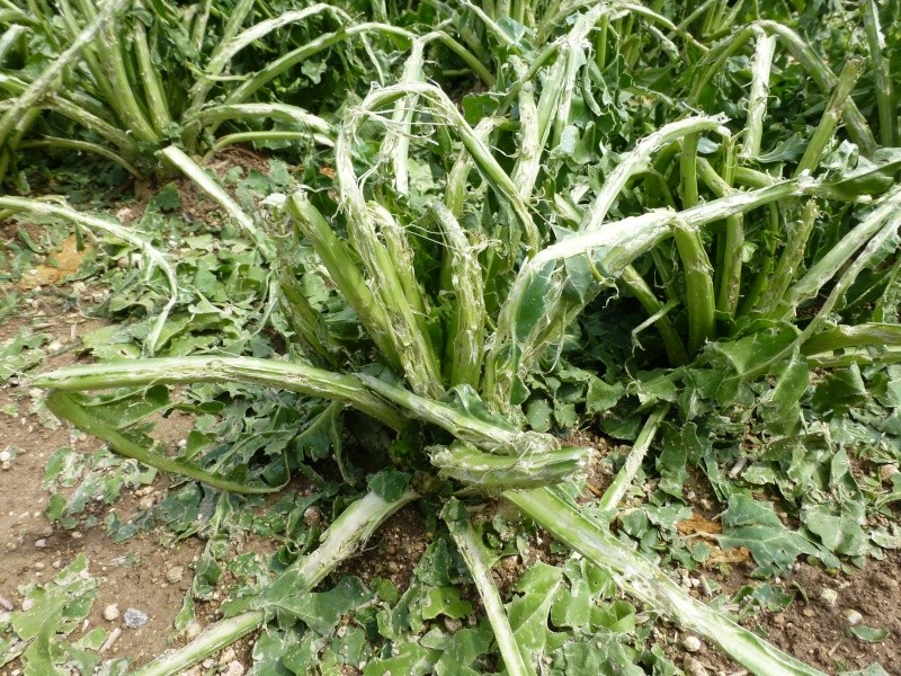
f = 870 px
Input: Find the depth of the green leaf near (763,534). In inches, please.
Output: 22.5
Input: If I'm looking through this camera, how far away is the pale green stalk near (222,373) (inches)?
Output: 19.0
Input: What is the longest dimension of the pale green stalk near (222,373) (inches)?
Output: 8.1
